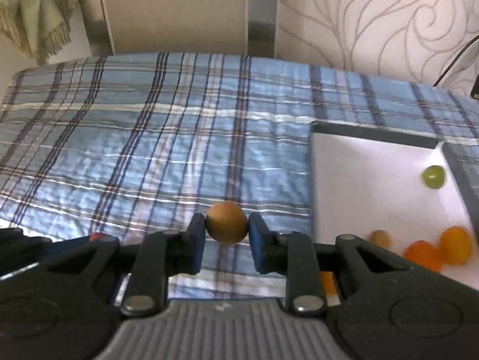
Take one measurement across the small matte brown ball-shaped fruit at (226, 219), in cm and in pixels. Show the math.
True size ≈ 1.9 cm
Edge pixels: (226, 200), (226, 244)
Apparent size = 244 − 200 = 44 px
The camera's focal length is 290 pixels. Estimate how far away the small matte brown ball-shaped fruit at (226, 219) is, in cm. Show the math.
Depth = focal length × true size / apparent size = 290 × 1.9 / 44 = 12.5 cm
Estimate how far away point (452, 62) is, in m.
0.442
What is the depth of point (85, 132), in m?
0.352
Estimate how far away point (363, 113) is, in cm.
37.1
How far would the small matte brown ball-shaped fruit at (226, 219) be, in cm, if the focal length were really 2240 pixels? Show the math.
Depth = focal length × true size / apparent size = 2240 × 1.9 / 44 = 96.7 cm
